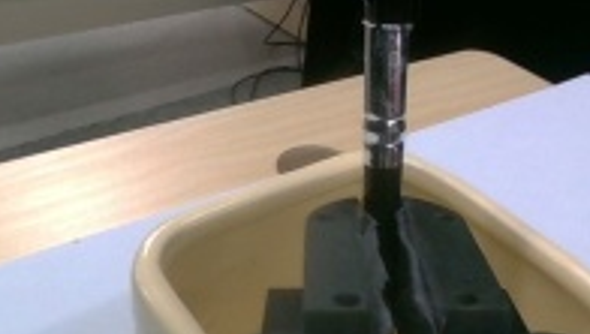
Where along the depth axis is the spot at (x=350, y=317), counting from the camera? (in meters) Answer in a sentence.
Relative to the camera, the spot at (x=350, y=317) sits at a depth of 0.075m.

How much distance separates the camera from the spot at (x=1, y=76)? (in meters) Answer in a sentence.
The spot at (x=1, y=76) appears at a camera distance of 1.524m.

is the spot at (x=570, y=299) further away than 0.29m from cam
no

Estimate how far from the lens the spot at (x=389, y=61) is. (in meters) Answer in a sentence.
Seen from the camera, the spot at (x=389, y=61) lies at a depth of 0.097m.

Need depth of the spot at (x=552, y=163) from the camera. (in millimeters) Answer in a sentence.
From the lens, the spot at (x=552, y=163) is about 378mm away.

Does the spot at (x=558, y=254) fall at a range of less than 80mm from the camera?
no

